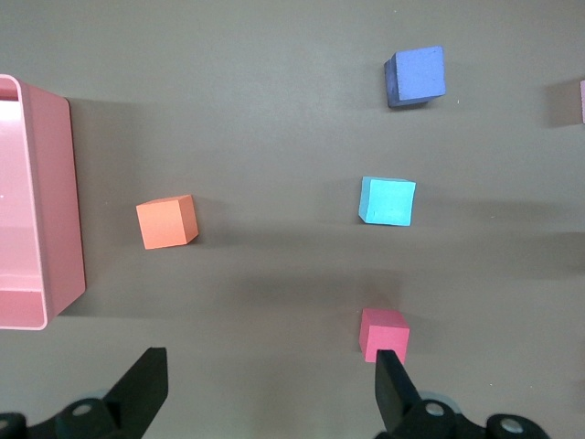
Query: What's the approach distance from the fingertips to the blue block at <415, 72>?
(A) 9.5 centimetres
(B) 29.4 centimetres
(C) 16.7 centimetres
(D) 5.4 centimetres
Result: (B) 29.4 centimetres
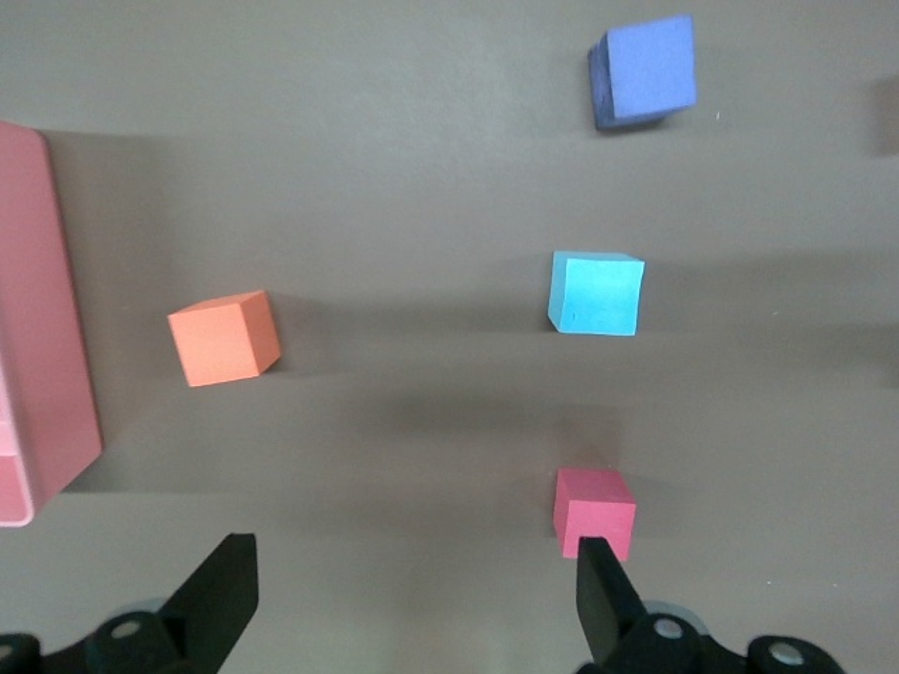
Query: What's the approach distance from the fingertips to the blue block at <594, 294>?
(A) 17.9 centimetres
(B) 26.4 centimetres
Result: (B) 26.4 centimetres
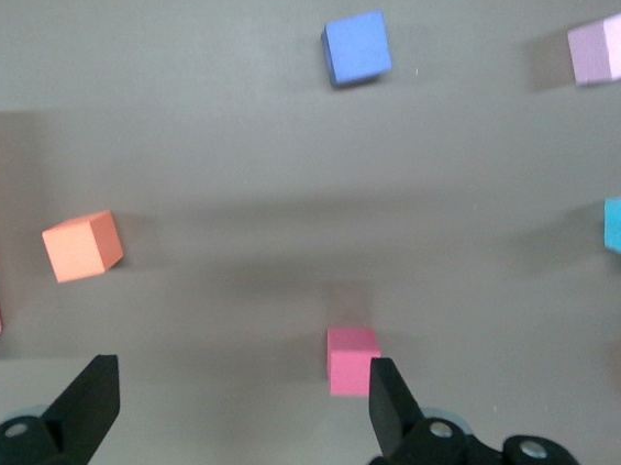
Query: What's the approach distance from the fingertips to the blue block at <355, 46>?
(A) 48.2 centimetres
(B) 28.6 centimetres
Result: (B) 28.6 centimetres
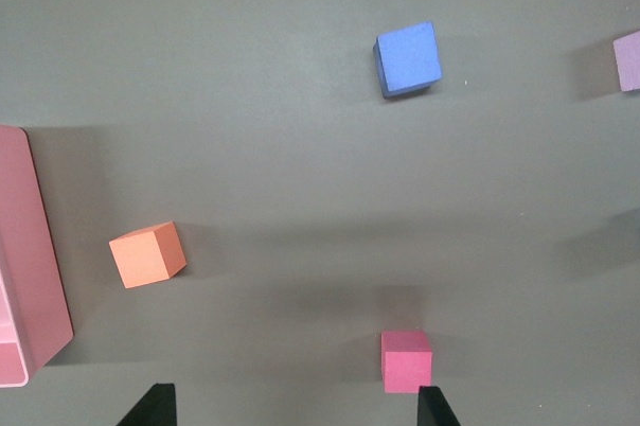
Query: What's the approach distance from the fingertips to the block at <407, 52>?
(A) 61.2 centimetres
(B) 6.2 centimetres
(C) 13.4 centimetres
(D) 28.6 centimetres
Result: (D) 28.6 centimetres
